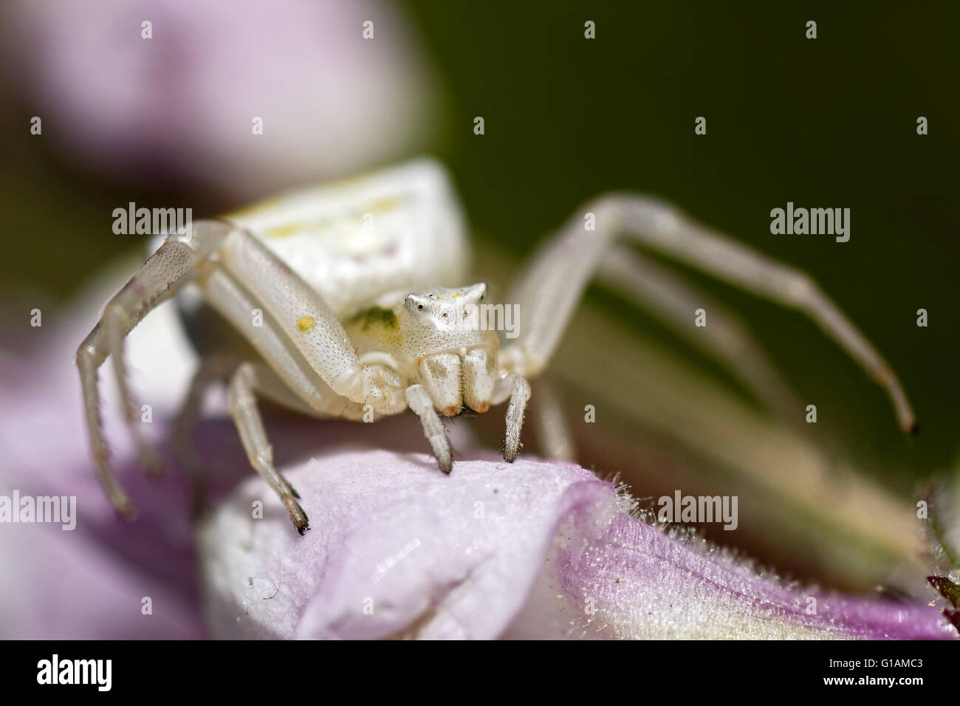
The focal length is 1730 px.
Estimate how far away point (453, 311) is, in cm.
3.3
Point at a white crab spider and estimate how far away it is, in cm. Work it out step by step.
Pixel: (399, 304)
Endpoints: (82, 345), (802, 275)
Apparent size = sqrt((802 - 82)^2 + (345 - 275)^2) = 723 px
True size: about 1.5 cm
Distance from the camera = focal length * true size / apparent size = 1730 * 1.5 / 723 = 3.6 cm
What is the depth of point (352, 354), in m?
0.03
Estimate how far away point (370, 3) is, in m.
0.05
